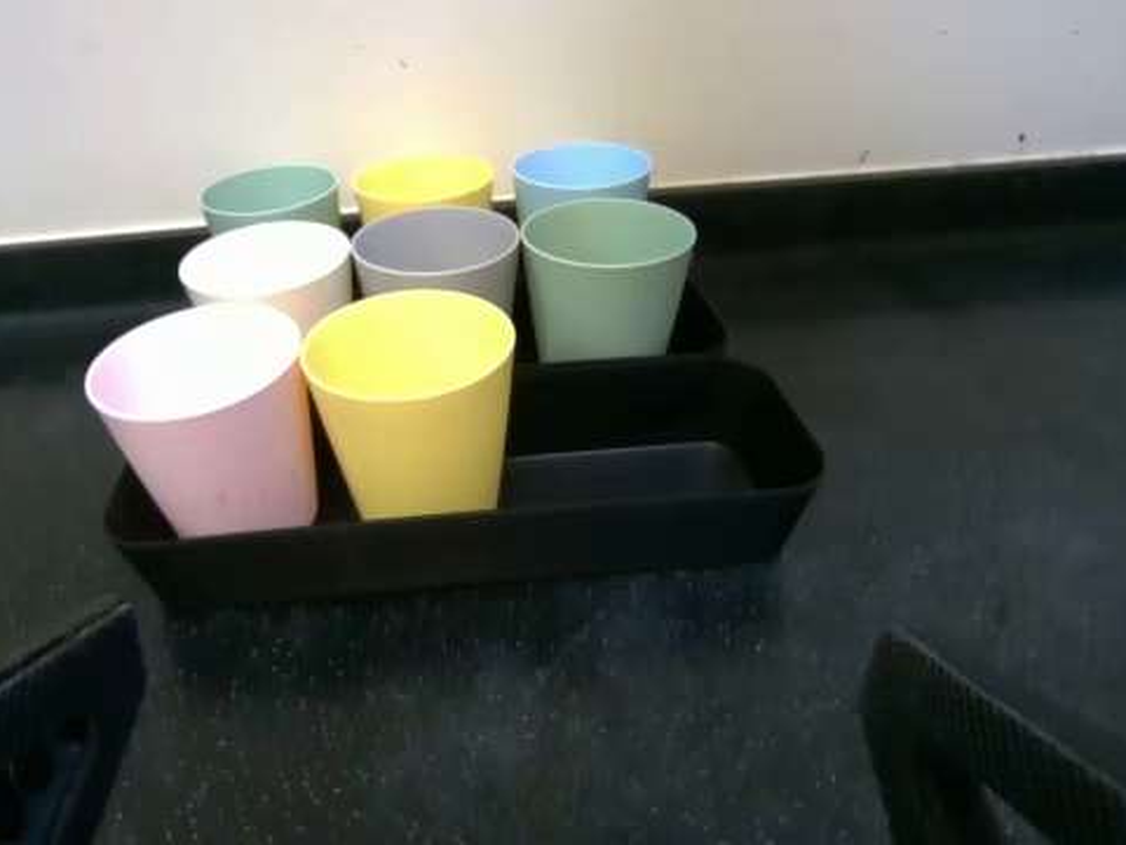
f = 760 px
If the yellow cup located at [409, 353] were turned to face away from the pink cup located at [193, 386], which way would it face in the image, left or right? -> Right.
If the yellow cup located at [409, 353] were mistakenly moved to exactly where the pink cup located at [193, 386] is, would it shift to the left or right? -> Left.
